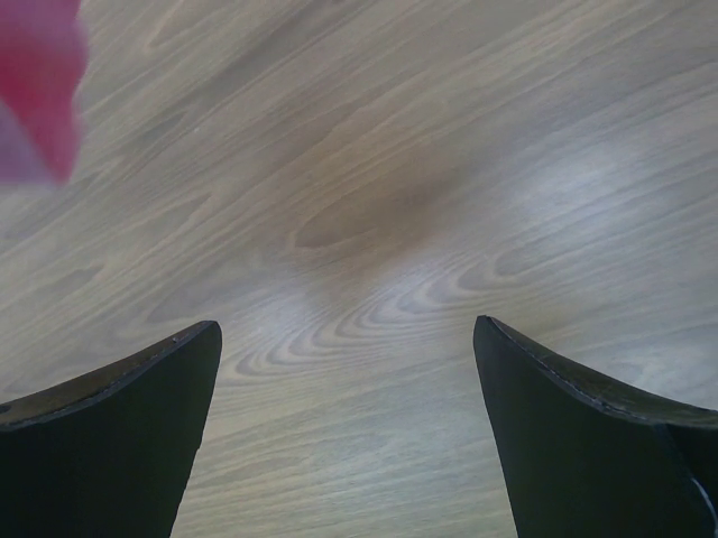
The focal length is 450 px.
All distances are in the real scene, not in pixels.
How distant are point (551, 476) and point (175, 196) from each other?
34.5 centimetres

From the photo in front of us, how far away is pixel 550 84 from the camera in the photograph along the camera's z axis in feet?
0.812

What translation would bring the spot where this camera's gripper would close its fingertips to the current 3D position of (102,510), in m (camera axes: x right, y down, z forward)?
(-0.043, 0.026, -0.067)

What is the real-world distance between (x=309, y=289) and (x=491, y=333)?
0.634 ft

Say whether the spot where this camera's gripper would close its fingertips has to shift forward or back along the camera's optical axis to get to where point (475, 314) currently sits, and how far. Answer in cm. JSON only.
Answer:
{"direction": "forward", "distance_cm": 11.5}

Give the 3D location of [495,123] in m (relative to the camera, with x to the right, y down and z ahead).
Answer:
(0.079, -0.087, 0.259)

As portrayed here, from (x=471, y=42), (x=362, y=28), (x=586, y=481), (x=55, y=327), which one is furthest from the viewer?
(x=55, y=327)

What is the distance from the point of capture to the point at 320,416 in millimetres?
305

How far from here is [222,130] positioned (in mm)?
339

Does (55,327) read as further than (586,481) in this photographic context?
Yes

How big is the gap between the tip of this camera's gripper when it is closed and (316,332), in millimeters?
161

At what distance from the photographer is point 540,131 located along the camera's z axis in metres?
0.250

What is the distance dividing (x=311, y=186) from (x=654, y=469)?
0.275 m

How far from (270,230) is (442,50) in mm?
165

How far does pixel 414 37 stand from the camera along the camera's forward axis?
279 mm

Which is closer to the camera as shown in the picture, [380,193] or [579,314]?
[579,314]

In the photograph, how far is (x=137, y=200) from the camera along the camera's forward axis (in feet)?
1.232

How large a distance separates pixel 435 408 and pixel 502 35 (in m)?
0.227

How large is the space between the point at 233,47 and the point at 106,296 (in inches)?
9.43

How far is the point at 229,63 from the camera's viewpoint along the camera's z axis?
33.7 centimetres

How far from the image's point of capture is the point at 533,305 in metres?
0.251

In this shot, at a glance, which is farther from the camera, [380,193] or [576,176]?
[380,193]

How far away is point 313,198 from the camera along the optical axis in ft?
1.010

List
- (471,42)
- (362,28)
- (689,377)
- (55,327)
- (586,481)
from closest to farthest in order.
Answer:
(586,481) → (689,377) → (471,42) → (362,28) → (55,327)

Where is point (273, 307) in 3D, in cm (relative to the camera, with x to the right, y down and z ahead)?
(-6.4, 2.6, 32.1)

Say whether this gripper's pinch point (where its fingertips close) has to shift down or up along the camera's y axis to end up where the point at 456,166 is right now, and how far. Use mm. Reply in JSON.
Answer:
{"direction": "up", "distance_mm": 83}

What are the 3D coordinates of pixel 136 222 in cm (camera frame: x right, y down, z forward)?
(-19.2, -4.2, 37.6)
